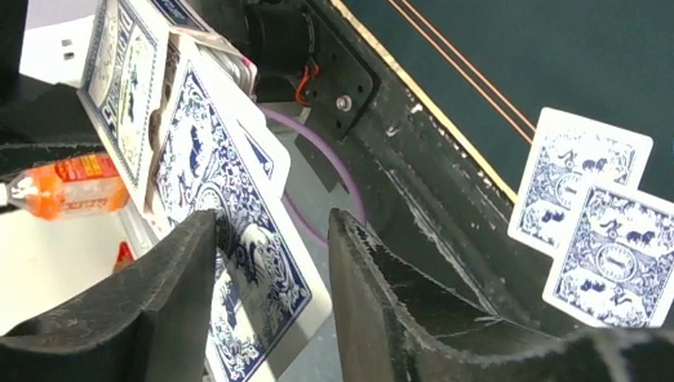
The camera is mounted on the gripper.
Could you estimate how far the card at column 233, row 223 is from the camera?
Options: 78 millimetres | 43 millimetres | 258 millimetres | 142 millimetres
142 millimetres
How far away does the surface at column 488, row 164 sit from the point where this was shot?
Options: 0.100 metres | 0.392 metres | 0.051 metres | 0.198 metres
0.392 metres
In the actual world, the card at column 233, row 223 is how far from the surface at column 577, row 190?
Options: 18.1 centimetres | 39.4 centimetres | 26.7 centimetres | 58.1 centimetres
26.7 centimetres
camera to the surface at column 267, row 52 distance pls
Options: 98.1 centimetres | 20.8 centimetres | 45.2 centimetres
45.2 centimetres
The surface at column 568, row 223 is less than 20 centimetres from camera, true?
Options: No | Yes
No
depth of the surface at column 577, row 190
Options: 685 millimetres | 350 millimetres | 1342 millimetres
350 millimetres
